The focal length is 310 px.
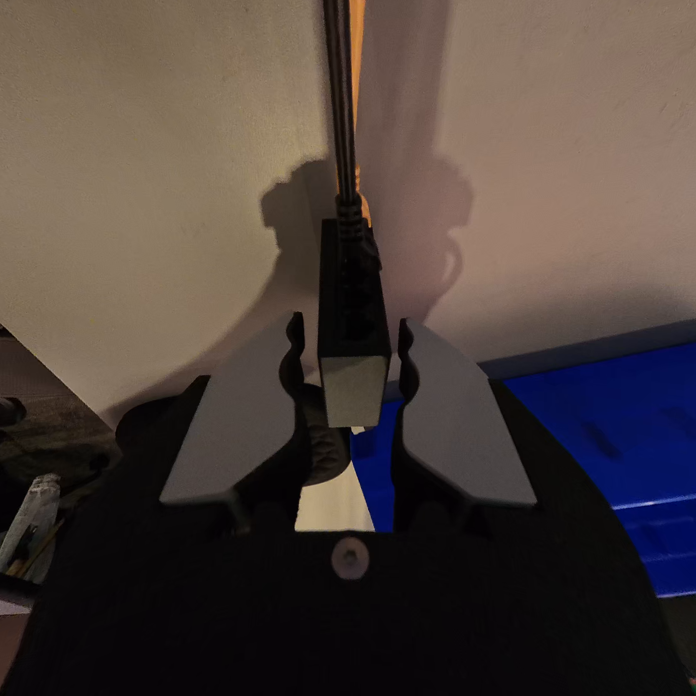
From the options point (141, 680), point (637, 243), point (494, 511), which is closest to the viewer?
point (141, 680)

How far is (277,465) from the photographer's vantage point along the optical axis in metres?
0.067

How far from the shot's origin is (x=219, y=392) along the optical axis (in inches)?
3.36

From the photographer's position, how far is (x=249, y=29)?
11.5cm

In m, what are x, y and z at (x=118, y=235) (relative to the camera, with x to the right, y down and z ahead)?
(-0.119, -0.058, 0.161)

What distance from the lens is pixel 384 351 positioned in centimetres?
10.0

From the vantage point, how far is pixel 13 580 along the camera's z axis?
44.7 centimetres

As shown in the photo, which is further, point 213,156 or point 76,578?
point 213,156

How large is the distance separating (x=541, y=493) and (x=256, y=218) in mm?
160

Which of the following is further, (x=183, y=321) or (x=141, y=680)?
(x=183, y=321)

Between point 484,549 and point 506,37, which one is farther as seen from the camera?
point 506,37

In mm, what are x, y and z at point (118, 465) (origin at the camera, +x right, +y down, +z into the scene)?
(-49, 25, 67)

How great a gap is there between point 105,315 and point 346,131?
188 millimetres

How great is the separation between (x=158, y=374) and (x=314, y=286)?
0.133m

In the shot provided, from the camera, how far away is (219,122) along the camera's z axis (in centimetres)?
13.2

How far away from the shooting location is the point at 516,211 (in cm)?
15.9

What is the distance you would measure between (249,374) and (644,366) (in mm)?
265

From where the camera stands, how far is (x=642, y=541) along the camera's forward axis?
0.289 m

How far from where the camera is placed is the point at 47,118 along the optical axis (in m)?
0.129

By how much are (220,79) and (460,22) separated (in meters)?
0.096

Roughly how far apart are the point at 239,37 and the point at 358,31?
0.060m

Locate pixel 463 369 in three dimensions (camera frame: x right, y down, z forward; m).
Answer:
(0.036, 0.007, 0.095)

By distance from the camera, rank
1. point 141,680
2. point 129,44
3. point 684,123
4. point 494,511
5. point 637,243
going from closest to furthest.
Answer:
point 141,680, point 494,511, point 129,44, point 684,123, point 637,243
